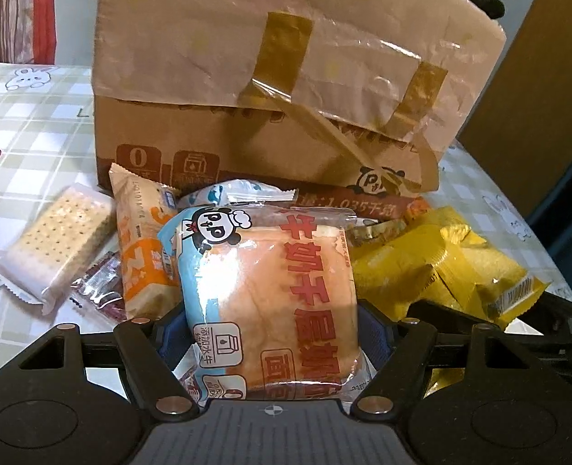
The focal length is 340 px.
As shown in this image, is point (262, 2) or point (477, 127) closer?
point (262, 2)

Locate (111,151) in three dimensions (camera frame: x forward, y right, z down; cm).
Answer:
(22.5, -12.9, -6.0)

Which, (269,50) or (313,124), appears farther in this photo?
(313,124)

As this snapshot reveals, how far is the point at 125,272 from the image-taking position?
185mm

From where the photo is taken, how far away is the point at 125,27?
0.523ft

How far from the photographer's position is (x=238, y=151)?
245 mm

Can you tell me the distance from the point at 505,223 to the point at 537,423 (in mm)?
469

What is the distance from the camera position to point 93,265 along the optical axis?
0.210 meters

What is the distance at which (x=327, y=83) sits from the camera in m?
0.212

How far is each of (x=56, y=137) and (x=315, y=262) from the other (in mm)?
298

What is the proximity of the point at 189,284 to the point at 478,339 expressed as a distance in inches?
3.99

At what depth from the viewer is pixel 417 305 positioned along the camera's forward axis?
0.179 meters

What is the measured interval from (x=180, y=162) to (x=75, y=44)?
1.069 metres

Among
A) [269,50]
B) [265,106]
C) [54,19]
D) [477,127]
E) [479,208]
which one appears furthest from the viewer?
[477,127]

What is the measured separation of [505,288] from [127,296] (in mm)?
225

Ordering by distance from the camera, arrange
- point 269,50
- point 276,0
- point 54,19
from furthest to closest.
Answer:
point 54,19
point 269,50
point 276,0

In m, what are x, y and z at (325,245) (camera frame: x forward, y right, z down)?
(0.146, 0.017, 0.005)

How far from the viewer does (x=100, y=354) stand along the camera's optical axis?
3.27 inches

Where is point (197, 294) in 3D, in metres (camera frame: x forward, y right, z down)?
(0.124, -0.033, 0.023)

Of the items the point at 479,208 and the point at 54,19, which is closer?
the point at 479,208

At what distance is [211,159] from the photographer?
0.247 metres

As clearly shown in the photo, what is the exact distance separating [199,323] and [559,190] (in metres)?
0.891

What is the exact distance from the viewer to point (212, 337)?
4.73 inches
